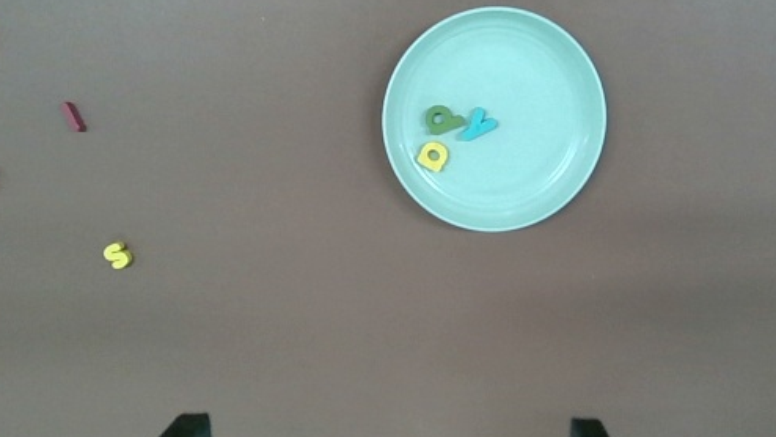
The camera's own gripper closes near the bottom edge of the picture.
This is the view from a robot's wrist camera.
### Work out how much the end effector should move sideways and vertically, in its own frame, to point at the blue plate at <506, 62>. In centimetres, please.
right: 7.8 centimetres and up: 14.7 centimetres

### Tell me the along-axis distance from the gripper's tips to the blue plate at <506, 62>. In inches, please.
15.9 inches

